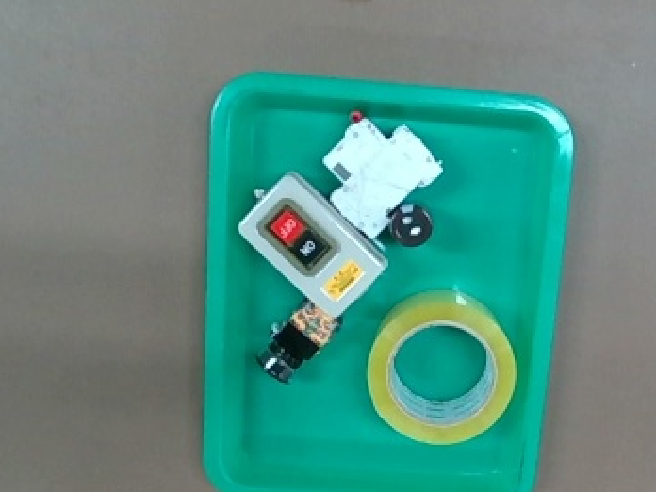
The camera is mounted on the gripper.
Question: What's the camera depth reading for the tape at (442, 368)? [millimeters] No need to be exact. Use a full sentence.
Answer: The tape at (442, 368) has a depth from the camera of 583 millimeters.

Question: Find the distance between the green tray at (221, 319) and the camera. [millimeters] No need to be exact. Use a full sentence.
Answer: The image puts the green tray at (221, 319) at a depth of 563 millimeters.

Question: Distance of the surface at (117, 61) from camera < 900 millimeters? (Y/N)
Answer: Y

Question: How far is the surface at (253, 447) from me, looking through this camera? [millimeters] No need to be exact. Use a full sentence.
Answer: The surface at (253, 447) has a depth from the camera of 606 millimeters.

Question: The tape at (442, 368) is how far from the surface at (117, 61)? [millimeters] No need to be exact. Use a full sentence.
Answer: Measured point to point, the surface at (117, 61) and the tape at (442, 368) are 341 millimeters apart.

